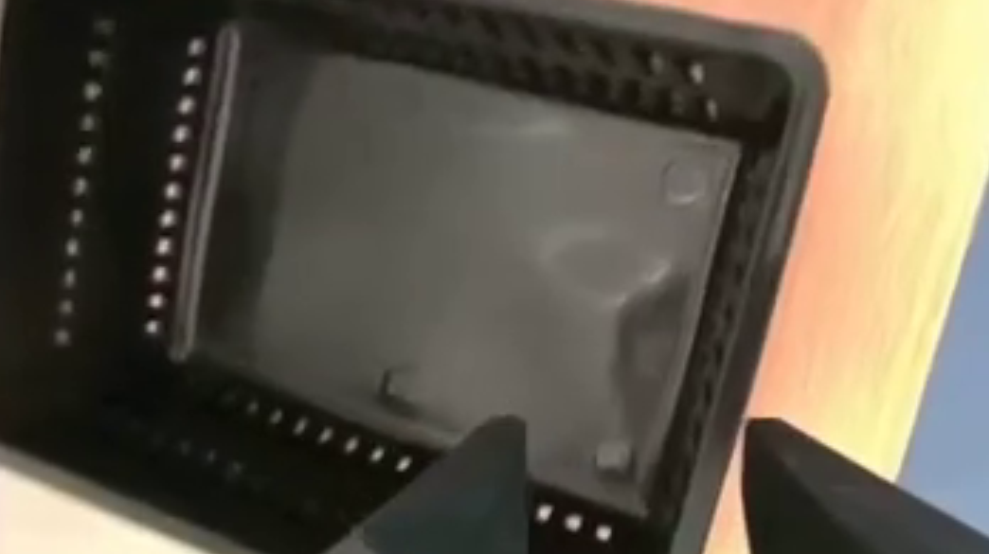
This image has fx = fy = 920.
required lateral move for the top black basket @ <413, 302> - left
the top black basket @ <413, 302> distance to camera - 21.7 centimetres
